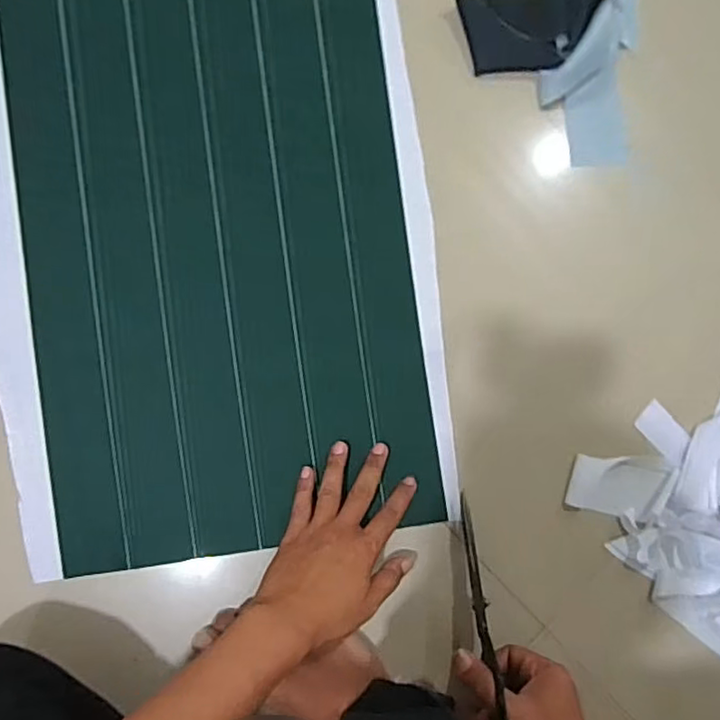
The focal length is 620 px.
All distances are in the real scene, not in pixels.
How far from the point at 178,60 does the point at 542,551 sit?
0.594 m

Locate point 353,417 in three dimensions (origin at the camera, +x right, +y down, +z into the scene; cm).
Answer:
(-0.6, 5.9, 59.9)

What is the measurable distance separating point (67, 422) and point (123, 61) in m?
0.351

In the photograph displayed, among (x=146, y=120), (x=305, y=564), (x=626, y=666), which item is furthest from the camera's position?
(x=146, y=120)

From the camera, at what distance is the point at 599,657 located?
0.567m

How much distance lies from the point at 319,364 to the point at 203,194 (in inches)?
7.81

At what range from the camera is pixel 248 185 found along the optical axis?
638mm

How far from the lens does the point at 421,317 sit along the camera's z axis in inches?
24.48

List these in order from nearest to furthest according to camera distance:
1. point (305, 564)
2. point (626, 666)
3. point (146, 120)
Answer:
point (305, 564), point (626, 666), point (146, 120)

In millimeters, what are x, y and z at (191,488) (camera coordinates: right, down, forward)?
(-158, 125, 580)

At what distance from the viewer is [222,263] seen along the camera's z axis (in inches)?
24.54

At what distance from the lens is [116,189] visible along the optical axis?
24.73 inches

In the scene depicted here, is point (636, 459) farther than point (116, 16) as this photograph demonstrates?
No

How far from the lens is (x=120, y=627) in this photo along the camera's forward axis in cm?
55.2

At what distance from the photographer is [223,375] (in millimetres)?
604

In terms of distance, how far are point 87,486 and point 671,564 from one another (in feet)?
1.869

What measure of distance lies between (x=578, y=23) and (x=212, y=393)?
49.6 cm

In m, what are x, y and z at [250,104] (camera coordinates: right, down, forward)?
(-0.105, -0.241, 0.651)

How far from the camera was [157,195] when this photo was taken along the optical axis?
0.630 metres

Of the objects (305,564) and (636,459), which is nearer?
(305,564)

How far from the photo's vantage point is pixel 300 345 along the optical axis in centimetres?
61.2

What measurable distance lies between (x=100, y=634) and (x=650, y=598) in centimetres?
52.8
